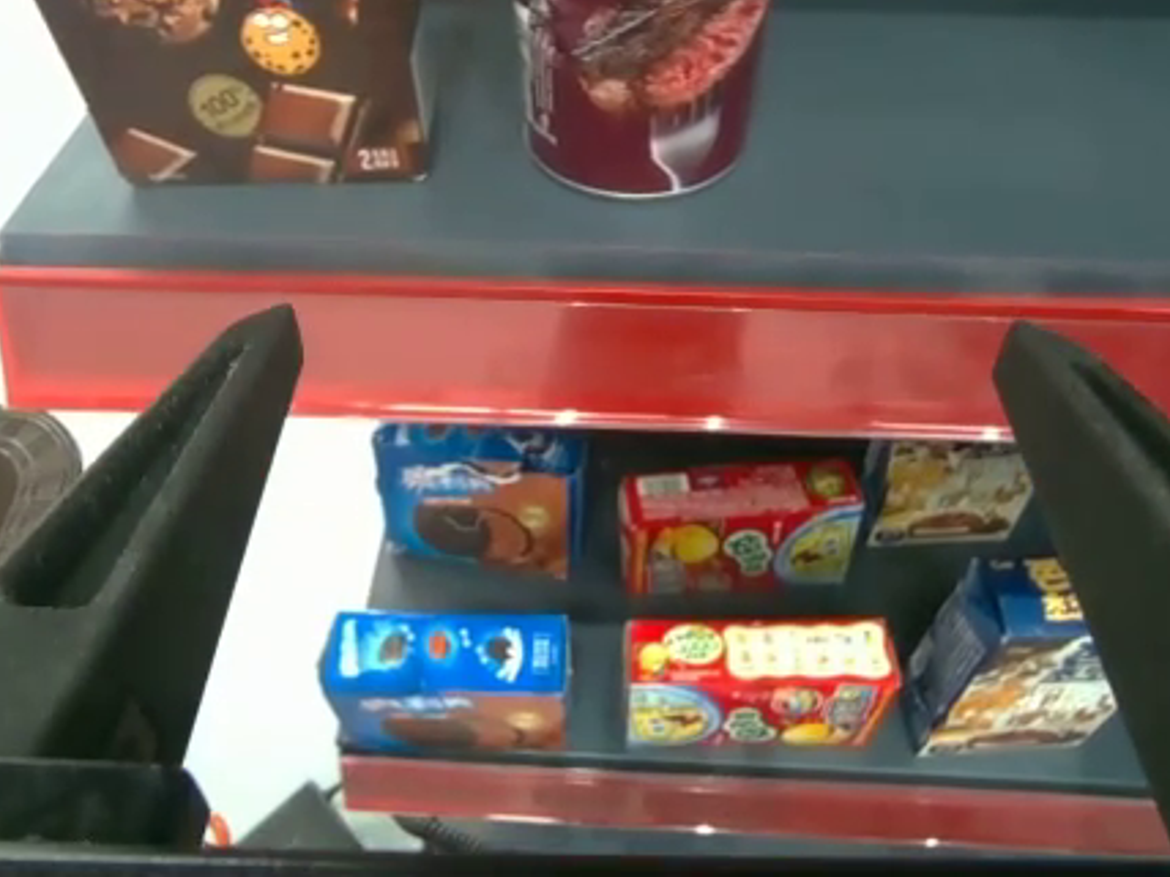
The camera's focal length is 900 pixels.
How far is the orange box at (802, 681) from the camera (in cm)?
49.8
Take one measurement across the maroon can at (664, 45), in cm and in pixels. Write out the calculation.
Physical size ≈ 6.0 cm
Endpoints: (523, 45), (761, 45)
Apparent size = 761 − 523 = 238 px
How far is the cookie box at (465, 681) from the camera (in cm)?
49.8
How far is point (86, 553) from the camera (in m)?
0.086
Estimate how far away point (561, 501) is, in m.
0.583
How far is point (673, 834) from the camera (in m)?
0.579
